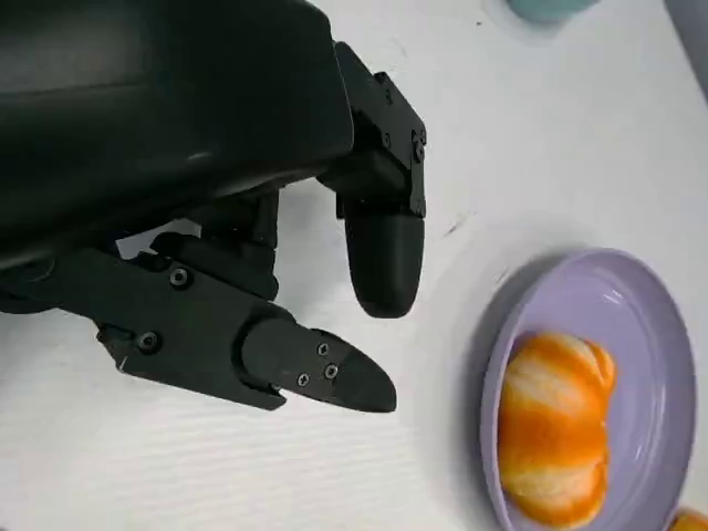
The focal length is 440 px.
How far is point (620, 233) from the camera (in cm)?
31.0
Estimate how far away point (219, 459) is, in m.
0.18
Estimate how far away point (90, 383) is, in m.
0.16
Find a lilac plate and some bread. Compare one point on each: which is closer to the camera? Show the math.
Lilac plate: at (603, 298), depth ≈ 28.9 cm
Bread: at (559, 378), depth ≈ 22.3 cm
Compare the depths: 22.3 < 28.9
Answer: bread
